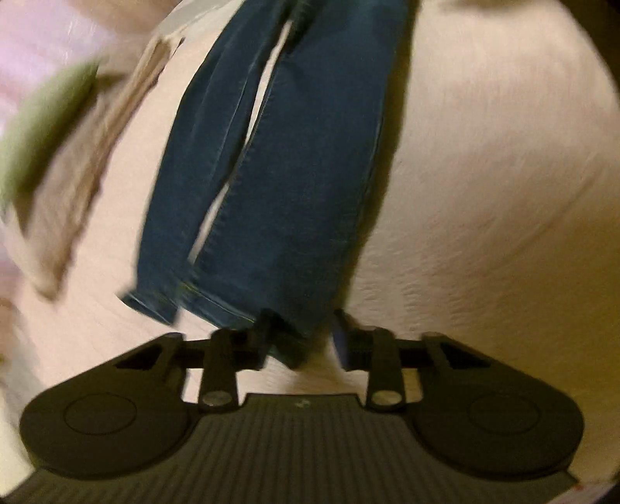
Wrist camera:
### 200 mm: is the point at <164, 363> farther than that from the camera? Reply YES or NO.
NO.

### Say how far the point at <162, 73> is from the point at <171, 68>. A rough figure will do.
Roughly 46 mm.

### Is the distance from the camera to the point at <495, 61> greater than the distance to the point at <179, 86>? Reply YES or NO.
NO.

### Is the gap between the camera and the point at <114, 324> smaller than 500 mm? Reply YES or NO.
YES.

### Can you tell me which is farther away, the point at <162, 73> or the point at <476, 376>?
The point at <162, 73>.

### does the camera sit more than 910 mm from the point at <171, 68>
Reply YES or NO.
NO.

